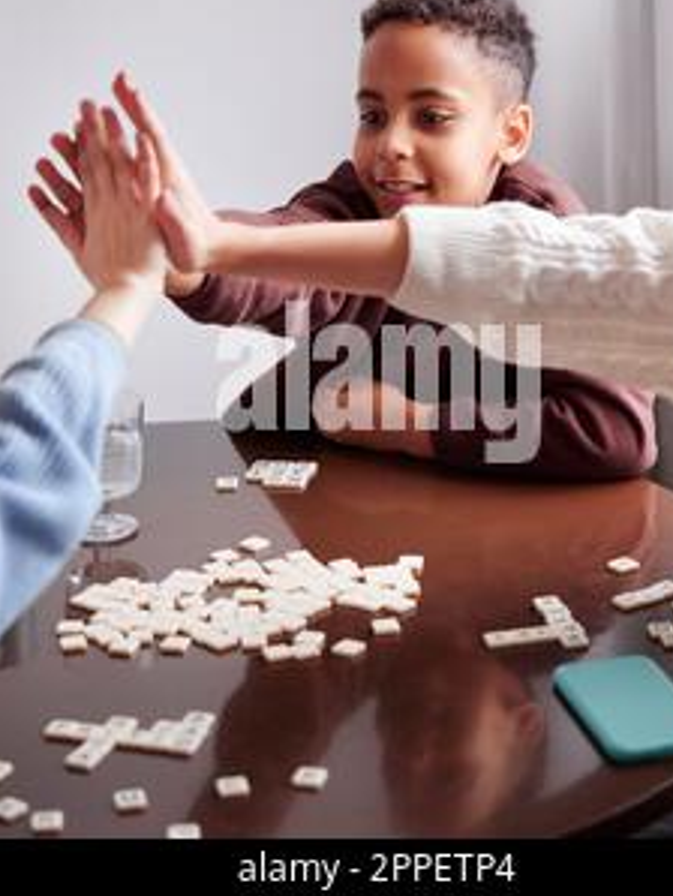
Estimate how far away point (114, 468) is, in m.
1.52
